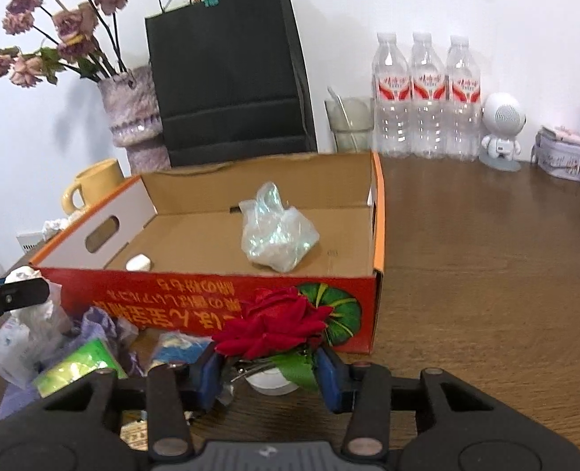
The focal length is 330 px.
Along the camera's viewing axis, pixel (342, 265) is 31.1 cm out.
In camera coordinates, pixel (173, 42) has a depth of 47.3 cm.
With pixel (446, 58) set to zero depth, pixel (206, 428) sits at -29.4 cm.
